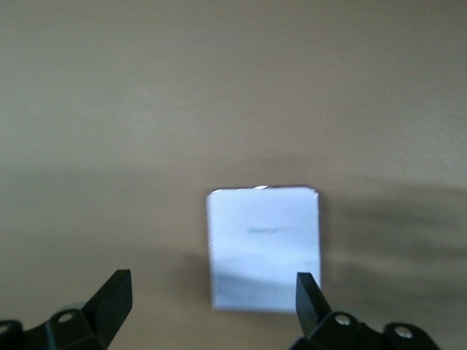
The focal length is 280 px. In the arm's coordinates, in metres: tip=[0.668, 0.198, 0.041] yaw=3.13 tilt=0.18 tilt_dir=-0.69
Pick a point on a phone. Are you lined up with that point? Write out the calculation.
Phone: at (263, 249)
Going straight down, the gripper lands at: (229, 255)
Error right in the image ≈ 0.025 m
Error up in the image ≈ 0.006 m
Image right, in the arm's axes = (cos(yaw), sin(yaw)) = (cos(3.13), sin(3.13)) = (-1.000, 0.012)
Image up, in the arm's axes = (-sin(yaw), cos(yaw)) = (-0.012, -1.000)
Move = error right × image right + error up × image up = 0.025 × (-1.000, 0.012) + 0.006 × (-0.012, -1.000) = (-0.025, -0.006) m
Goal = tip + move = (0.668, 0.198) + (-0.025, -0.006) = (0.643, 0.192) m
Length of the move = √((-0.025)² + (-0.006)²) = 0.026 m
Lined up (within 0.02 m)? 0.026 ≥ 0.02, so no
